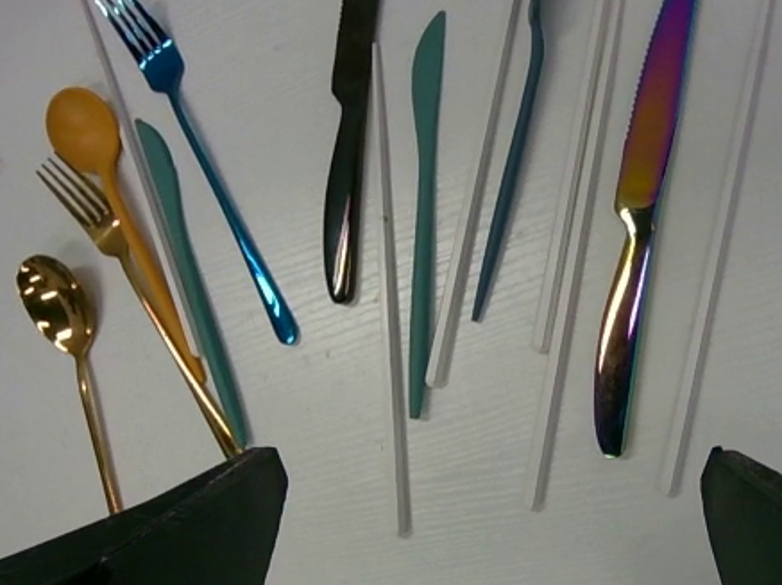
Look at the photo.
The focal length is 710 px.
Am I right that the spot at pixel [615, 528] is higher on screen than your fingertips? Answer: No.
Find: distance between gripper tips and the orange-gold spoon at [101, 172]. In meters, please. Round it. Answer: That's about 0.33 meters.
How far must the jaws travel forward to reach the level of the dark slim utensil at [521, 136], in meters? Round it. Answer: 0.20 meters in the pointing direction.
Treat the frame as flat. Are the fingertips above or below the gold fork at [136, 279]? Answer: The fingertips appear below the gold fork at [136, 279] in the frame.
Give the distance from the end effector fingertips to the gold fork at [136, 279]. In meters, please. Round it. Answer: Something like 0.30 meters.
